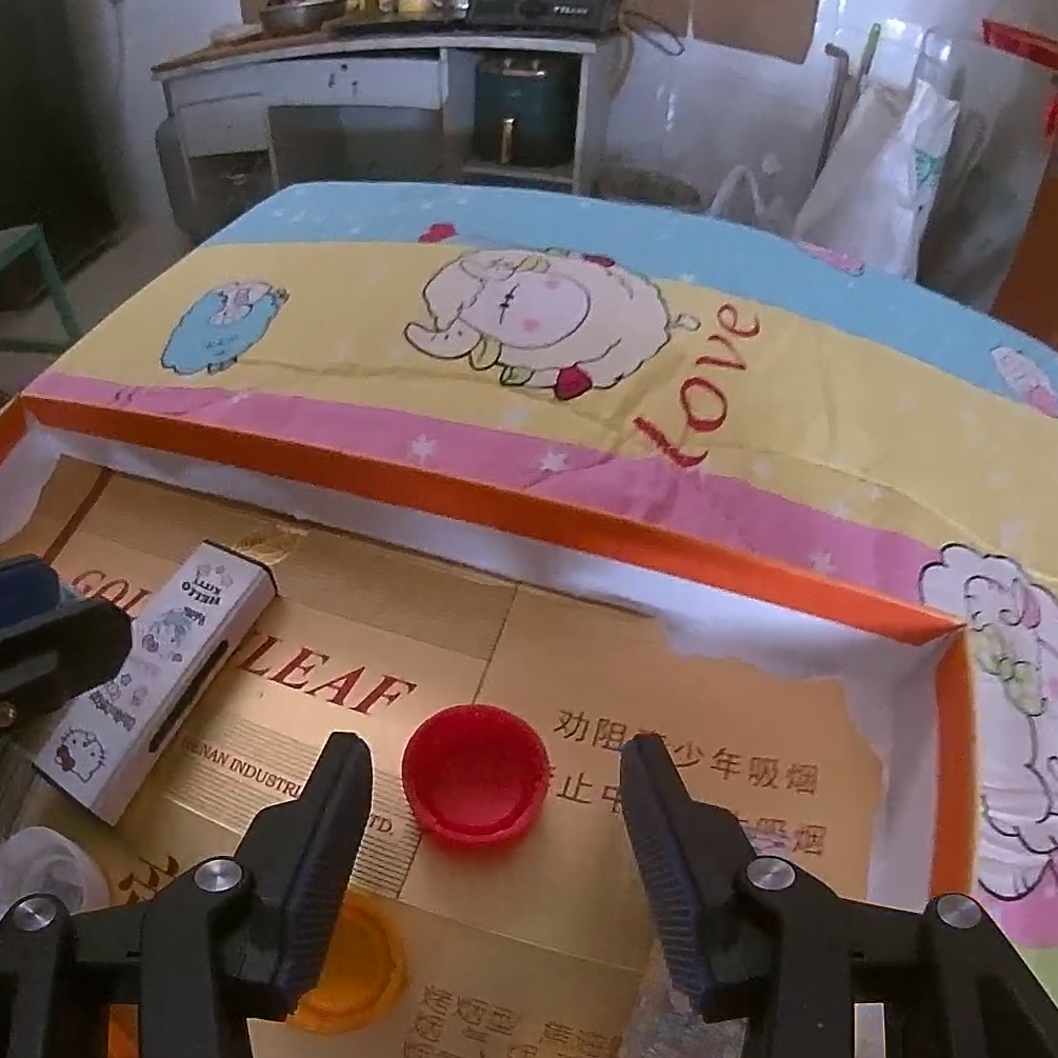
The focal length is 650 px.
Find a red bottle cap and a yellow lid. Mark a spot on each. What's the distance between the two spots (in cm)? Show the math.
Red bottle cap: pixel (477, 774), depth ≈ 13.5 cm
Yellow lid: pixel (351, 966), depth ≈ 11.0 cm
Gap across the image ≈ 4.3 cm
Depth gap = 13.5 − 11.0 = 2.5 cm
Distance = √(gap across the image² + depth gap²) = √(4.3² + 2.5²) = 5.0 cm
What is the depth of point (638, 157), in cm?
154.4
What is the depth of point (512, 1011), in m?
0.109
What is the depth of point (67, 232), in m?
1.851
